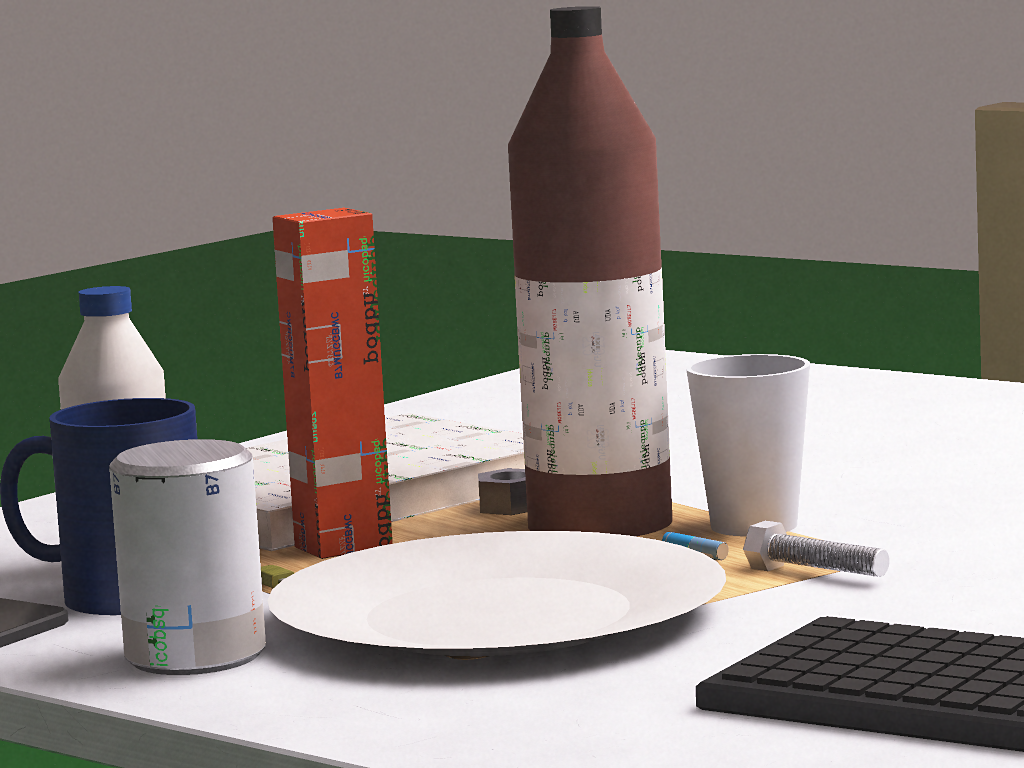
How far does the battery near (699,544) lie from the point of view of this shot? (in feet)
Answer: Approx. 6 feet.
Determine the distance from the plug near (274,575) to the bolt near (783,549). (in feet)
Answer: Approx. 1 foot.
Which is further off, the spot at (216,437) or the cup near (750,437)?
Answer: The spot at (216,437).
